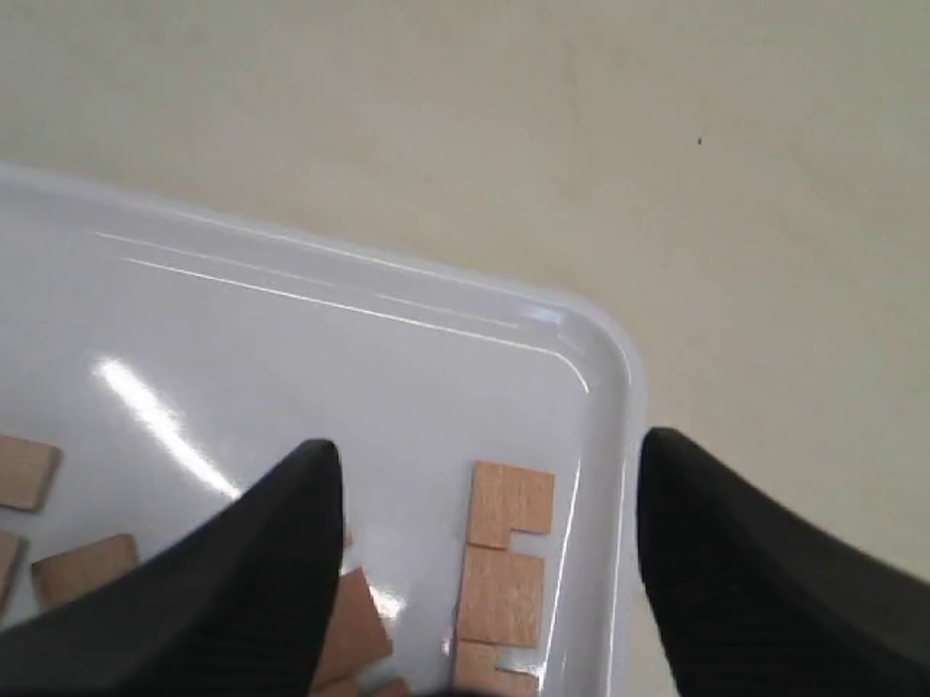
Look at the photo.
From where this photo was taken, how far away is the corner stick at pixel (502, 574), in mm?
219

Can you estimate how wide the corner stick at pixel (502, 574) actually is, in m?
0.026

